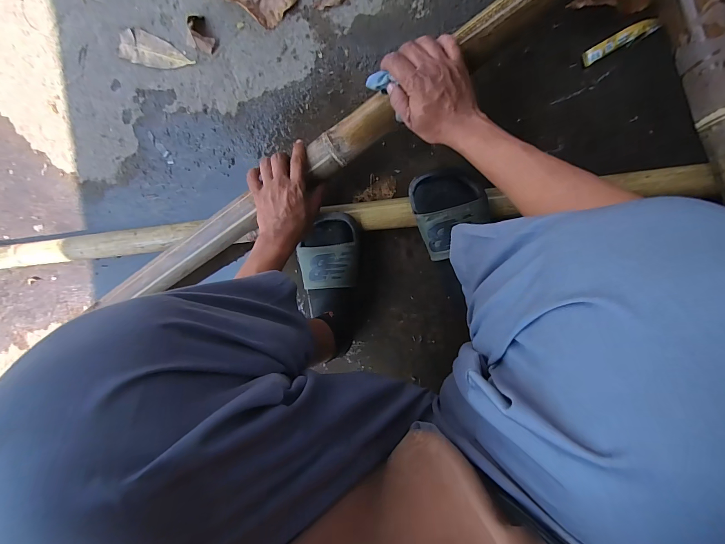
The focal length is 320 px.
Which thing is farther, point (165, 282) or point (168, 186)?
point (168, 186)

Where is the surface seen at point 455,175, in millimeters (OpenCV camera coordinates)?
(148, -154, 513)

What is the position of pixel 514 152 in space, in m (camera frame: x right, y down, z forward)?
(0.178, -0.141, 0.378)

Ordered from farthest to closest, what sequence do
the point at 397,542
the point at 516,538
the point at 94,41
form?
the point at 94,41
the point at 397,542
the point at 516,538

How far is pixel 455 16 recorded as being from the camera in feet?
1.865

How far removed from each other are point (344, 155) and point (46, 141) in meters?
0.685

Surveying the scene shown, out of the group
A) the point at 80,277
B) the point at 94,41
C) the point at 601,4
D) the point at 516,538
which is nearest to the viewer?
the point at 516,538

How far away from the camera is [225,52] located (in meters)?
0.619

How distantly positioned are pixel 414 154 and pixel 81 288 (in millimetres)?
821

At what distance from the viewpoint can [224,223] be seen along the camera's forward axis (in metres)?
0.566

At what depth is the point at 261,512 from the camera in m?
0.183

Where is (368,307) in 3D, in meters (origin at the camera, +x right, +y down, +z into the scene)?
(0.012, 0.074, 0.668)

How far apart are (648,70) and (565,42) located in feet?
0.459

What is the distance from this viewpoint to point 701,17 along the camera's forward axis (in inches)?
17.87

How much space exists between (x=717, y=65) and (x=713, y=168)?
0.140 m

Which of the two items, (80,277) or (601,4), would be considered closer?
(601,4)

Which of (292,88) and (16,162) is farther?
(16,162)

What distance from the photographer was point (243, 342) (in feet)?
0.725

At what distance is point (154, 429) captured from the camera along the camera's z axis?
14.3cm

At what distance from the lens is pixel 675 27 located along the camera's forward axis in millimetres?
479

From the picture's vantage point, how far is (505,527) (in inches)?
7.11

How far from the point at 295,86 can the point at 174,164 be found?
11.64 inches

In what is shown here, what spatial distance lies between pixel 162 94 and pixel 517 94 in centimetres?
68.6
